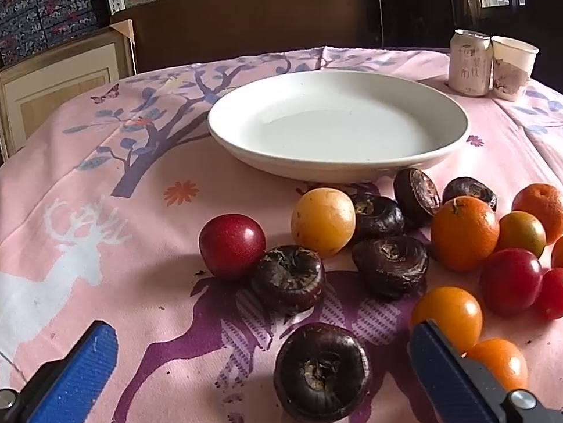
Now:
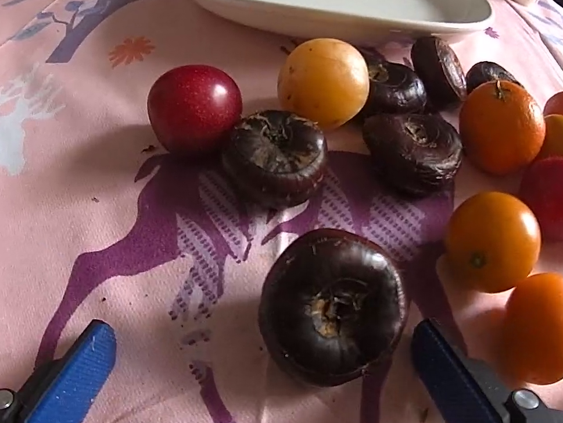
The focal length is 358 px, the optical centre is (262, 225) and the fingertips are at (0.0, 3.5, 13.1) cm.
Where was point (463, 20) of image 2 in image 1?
[440, 144]
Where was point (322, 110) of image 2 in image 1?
[320, 243]
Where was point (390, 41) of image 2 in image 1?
[380, 176]
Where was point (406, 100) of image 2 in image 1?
[386, 226]
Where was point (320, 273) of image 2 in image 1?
[309, 349]
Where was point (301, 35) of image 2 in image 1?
[311, 179]
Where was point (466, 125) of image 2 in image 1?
[434, 237]
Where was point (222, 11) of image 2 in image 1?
[250, 162]
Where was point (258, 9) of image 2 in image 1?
[277, 163]
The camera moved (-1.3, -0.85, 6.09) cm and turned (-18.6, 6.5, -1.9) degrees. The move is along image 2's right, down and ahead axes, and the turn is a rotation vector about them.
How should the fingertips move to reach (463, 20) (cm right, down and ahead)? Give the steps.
In image 1: (440, 144)
Lens distortion: too large to triangulate
Depth by eye ≈ 20.9 cm
Right of the camera ≈ 15.4 cm
Down from the camera ≈ -15.6 cm
Offset = (right, down, depth) - fingertips = (15.4, -15.6, 20.9) - (0.0, 3.5, 13.1) = (15.4, -19.1, 7.8) cm
Between the fingers? no
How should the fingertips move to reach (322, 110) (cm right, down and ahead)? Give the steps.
In image 1: (320, 243)
Lens distortion: small
Without the rotation = (320, 243) rotated by (18.6, -6.5, 1.9) degrees = (281, 126)
Parallax in x = 281 - 322 = -41 px
Pixels from centre = 281 - 262 = 19 px
Depth = (focal length × move right - pixels from centre × move ahead) / parallax = (358 × (-1.3) - 19 × 6.09) / (-41) = (-465.4 - 115.71) / (-41) = -581.11 / (-41) = 14.2 cm
Right of the camera ≈ 2.5 cm
Down from the camera ≈ -4.7 cm
Offset = (right, down, depth) - fingertips = (2.5, -4.7, 14.2) - (0.0, 3.5, 13.1) = (2.5, -8.2, 1.1) cm
Between the fingers? no
